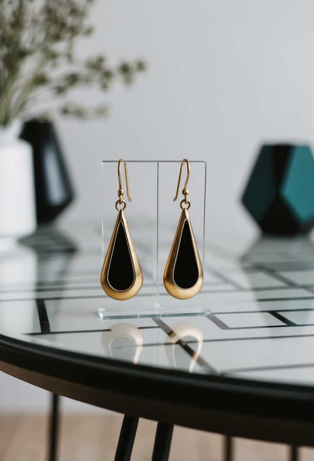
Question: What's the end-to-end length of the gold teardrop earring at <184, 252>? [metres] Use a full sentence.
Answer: Measured along its longest side, the gold teardrop earring at <184, 252> is about 0.057 m.

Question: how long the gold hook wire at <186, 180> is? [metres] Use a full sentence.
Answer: A ruler laid along the gold hook wire at <186, 180> would read about 0.018 m.

